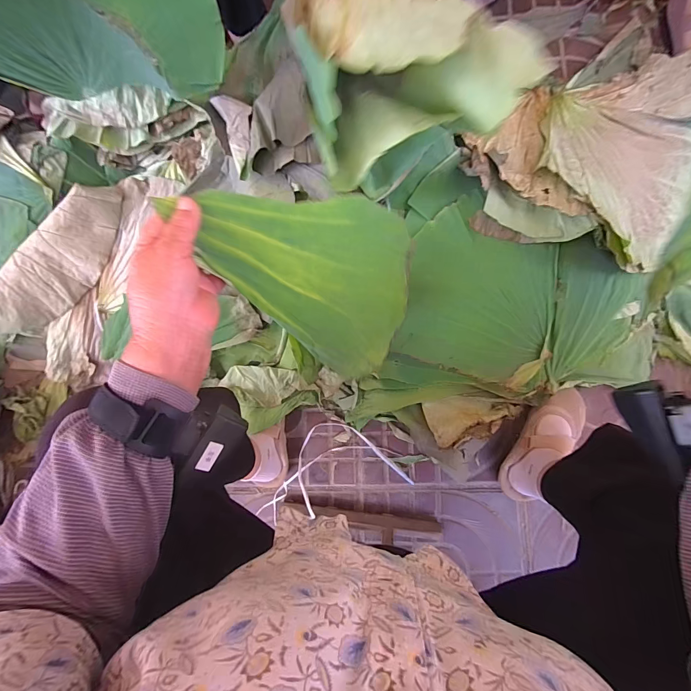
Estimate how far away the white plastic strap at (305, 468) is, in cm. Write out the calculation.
Edges: (256, 514), (398, 465)
Physical size ≈ 29.2 cm
Size in pixels = √((398 - 256)² + (514 - 465)²) = 150 px
Focal length ≈ 350 px
Depth = focal length × physical size / size in pixels = 350 × 29.2 / 150 = 68.1 cm
